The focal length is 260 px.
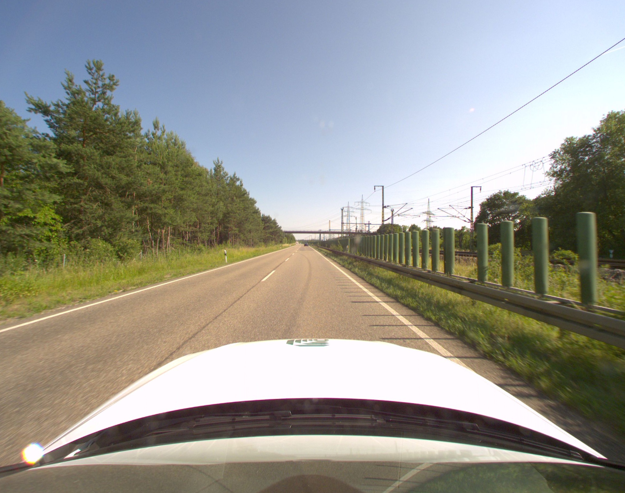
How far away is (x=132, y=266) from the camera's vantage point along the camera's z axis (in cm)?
1187

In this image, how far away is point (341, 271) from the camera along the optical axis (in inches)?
552

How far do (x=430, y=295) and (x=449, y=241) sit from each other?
147 cm

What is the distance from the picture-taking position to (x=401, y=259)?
33.4ft

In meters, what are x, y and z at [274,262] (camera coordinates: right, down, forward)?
(-3.03, 1.28, 20.43)

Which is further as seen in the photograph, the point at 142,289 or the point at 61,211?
the point at 61,211

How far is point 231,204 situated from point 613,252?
52.9m

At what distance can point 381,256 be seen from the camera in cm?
1285

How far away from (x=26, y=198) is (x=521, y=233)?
8118cm

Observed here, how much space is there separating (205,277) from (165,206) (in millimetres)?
10334

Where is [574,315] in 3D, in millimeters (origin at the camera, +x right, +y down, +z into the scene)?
(3190, 829, 3297)

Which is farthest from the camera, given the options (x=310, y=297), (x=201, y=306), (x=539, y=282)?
(x=310, y=297)

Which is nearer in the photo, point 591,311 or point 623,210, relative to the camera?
point 591,311

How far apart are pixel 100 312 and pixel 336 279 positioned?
25.5 ft

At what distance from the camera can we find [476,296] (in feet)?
16.8

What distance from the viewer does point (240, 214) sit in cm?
4172

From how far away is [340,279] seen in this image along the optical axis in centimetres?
1093

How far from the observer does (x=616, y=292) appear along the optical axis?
317 cm

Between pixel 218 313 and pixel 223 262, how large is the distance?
52.0 feet

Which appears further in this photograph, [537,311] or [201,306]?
[201,306]

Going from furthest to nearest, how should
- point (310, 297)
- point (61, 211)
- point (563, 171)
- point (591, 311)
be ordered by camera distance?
point (563, 171), point (61, 211), point (310, 297), point (591, 311)

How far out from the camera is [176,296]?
759 centimetres

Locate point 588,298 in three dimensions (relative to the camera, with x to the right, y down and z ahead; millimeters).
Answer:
(3595, 663, 3518)
